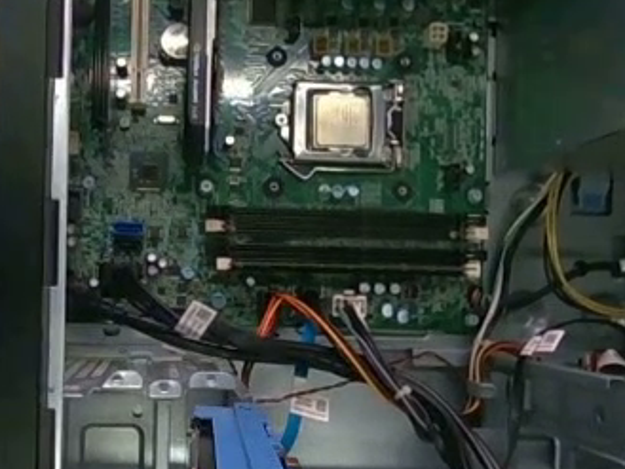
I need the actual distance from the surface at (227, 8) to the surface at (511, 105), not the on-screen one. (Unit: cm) Approximately 17.4 centimeters.
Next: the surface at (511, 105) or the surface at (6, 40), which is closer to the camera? It's the surface at (6, 40).
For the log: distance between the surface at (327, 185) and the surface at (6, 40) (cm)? Estimated: 22.1 centimeters.
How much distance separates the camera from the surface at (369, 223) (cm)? It's roughly 44.4 centimeters from the lens.
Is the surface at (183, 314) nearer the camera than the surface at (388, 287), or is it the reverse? That's the surface at (183, 314).
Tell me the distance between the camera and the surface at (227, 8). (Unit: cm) The camera is 44.2 centimeters from the surface at (227, 8).
